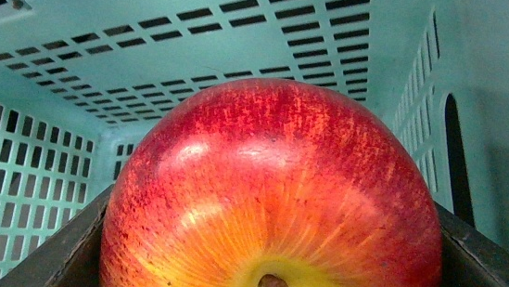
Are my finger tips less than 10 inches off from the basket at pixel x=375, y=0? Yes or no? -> Yes
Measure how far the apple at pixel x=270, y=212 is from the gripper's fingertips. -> About 4.0 centimeters.
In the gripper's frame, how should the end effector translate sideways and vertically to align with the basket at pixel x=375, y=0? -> 7.1 centimeters to the right / 2.3 centimeters up.
